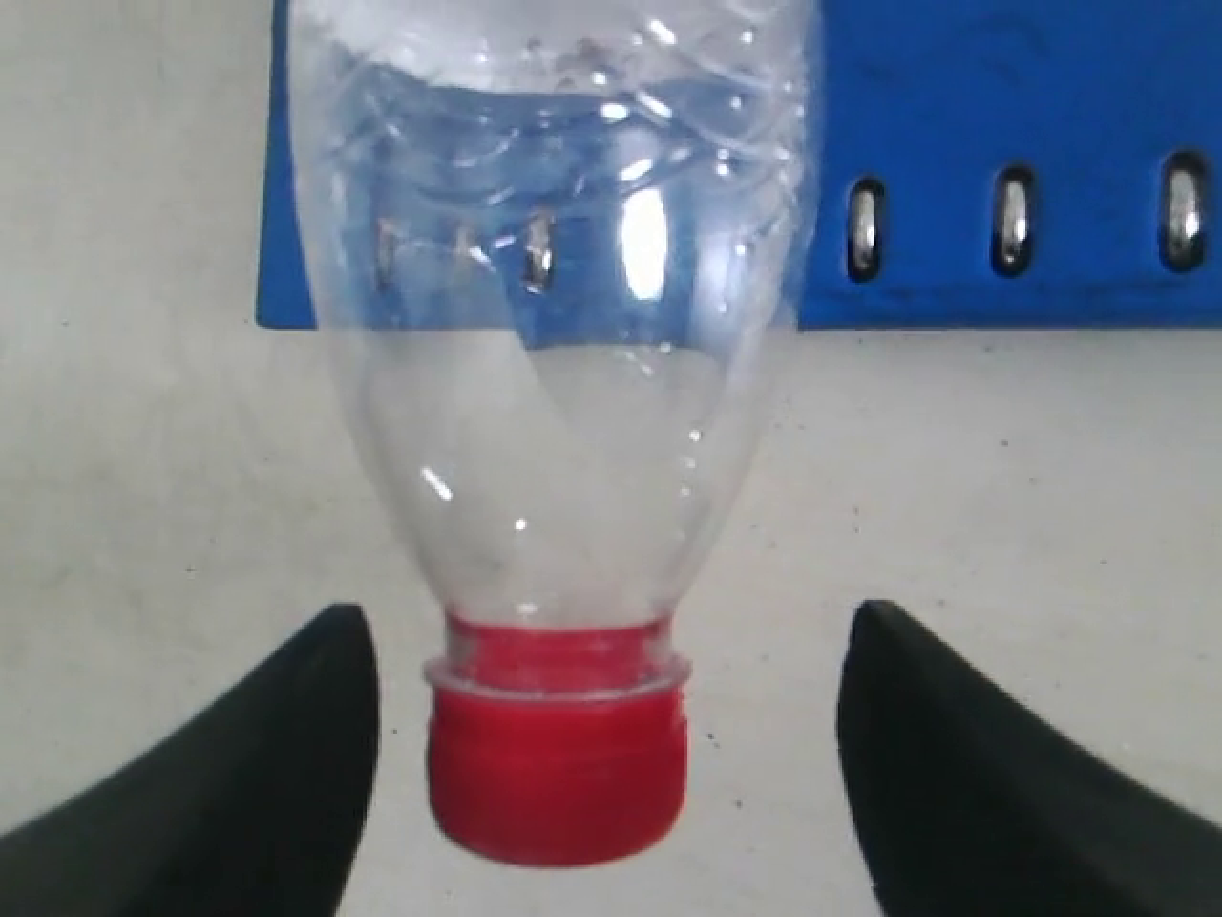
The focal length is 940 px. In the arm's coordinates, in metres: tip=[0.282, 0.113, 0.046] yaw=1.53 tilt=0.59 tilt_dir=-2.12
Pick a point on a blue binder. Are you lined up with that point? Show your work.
Blue binder: at (1083, 94)
Going straight down, the gripper lands at: (603, 671)
Gap right in the image ≈ 0.048 m
Gap up in the image ≈ 0.074 m
Image right, in the arm's axes = (cos(yaw), sin(yaw)) = (cos(1.53), sin(1.53)) = (0.041, 0.999)
Image up, in the arm's axes = (-sin(yaw), cos(yaw)) = (-0.999, 0.041)
Move = gap right · image right + gap up · image up = 0.048 · (0.041, 0.999) + 0.074 · (-0.999, 0.041) = (-0.072, 0.051) m
Goal = tip + move = (0.282, 0.113) + (-0.072, 0.051) = (0.210, 0.164) m
Length of the move = √((-0.072)² + 0.051²) = 0.088 m
Lined up (within 0.02 m)? 0.088 ≥ 0.02, so no
